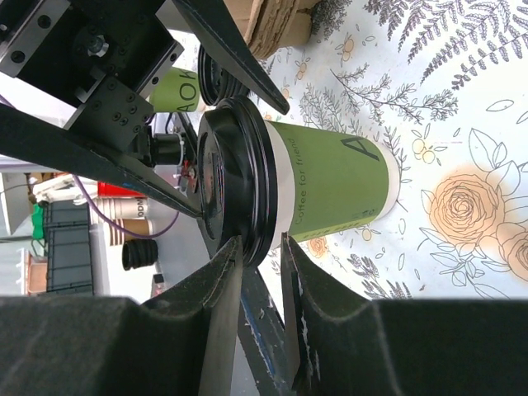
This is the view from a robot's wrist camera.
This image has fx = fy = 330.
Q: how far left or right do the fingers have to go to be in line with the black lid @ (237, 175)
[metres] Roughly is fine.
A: Roughly 0.01 m to the left.
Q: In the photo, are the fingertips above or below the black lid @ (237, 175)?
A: In the photo, the fingertips are below the black lid @ (237, 175).
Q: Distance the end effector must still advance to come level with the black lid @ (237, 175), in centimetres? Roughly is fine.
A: Around 2 cm forward.
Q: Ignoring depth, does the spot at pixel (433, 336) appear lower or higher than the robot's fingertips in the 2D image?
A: The spot at pixel (433, 336) is lower in the 2D image.
